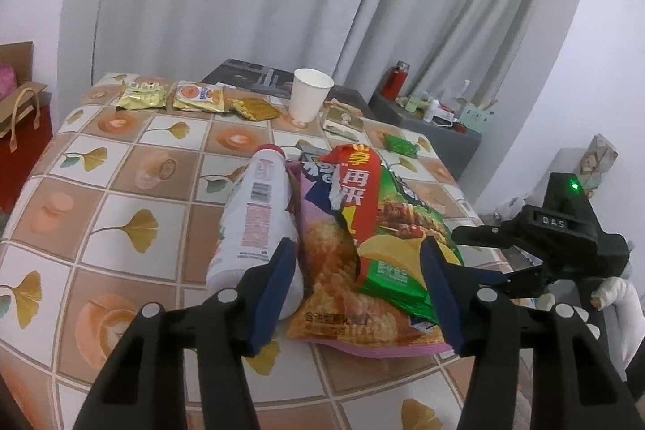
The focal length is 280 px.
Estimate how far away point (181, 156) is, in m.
0.289
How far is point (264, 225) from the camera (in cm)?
17.4
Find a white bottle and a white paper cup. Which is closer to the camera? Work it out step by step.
White bottle: pixel (255, 222), depth ≈ 17.3 cm
White paper cup: pixel (312, 85), depth ≈ 44.5 cm
Compare the depths: 17.3 < 44.5
Answer: white bottle
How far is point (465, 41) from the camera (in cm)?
132.6
